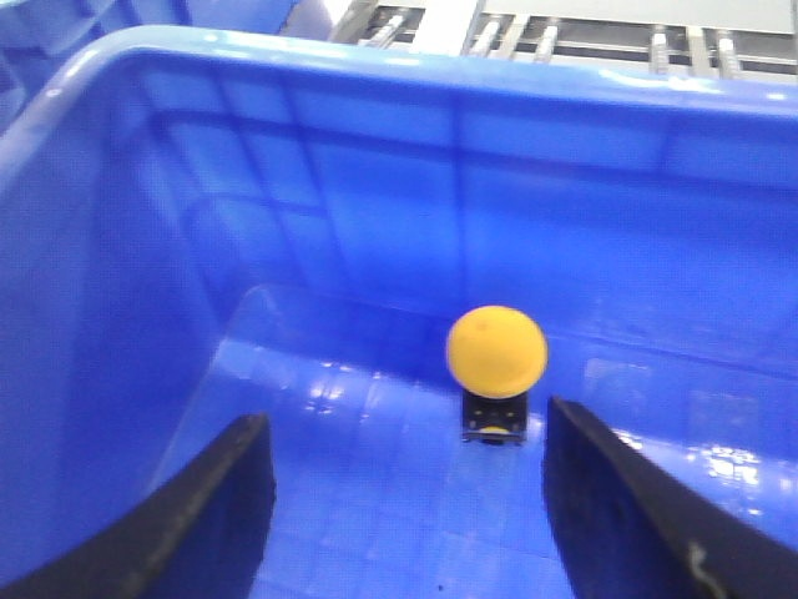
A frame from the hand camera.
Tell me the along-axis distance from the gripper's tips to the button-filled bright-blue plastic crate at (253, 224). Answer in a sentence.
The forward distance from the fingertips along the gripper's axis to the button-filled bright-blue plastic crate at (253, 224) is 20.1 centimeters.

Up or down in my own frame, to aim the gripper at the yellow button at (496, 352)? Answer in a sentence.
In gripper coordinates, the vertical direction toward the yellow button at (496, 352) is down.

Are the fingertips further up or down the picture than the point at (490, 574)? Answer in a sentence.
In the picture, the fingertips appear further up.

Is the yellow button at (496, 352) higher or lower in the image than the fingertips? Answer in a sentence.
The yellow button at (496, 352) is higher in the image.

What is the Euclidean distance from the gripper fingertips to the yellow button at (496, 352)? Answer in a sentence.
The Euclidean distance from the gripper fingertips to the yellow button at (496, 352) is 12.7 centimeters.

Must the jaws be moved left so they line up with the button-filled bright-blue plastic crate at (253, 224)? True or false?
True

